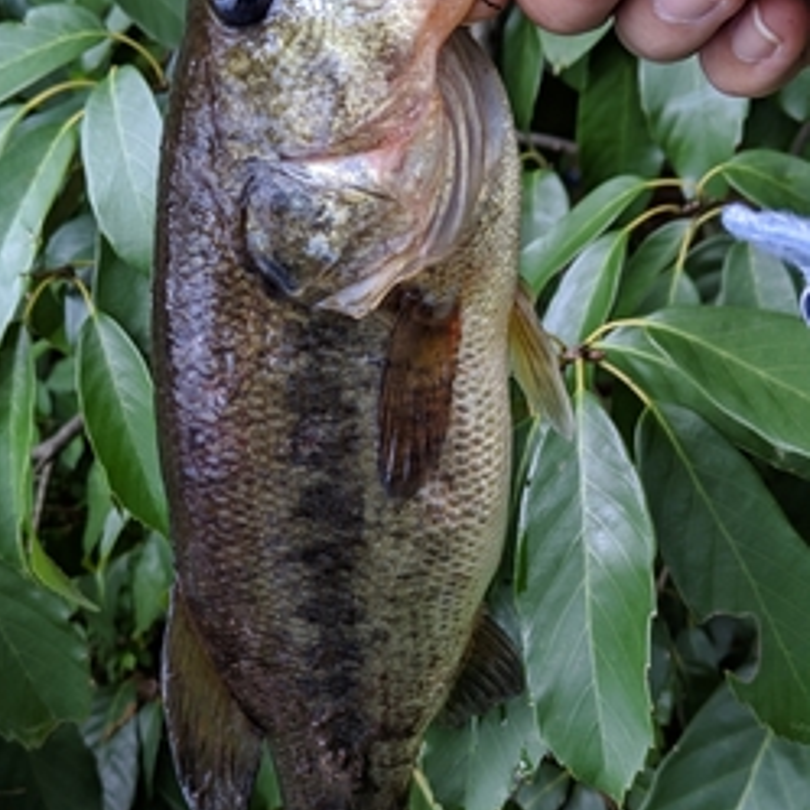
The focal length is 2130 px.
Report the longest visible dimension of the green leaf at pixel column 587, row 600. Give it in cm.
Roughly 8.0 cm.
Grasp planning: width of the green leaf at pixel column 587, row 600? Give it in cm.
roughly 2.7 cm
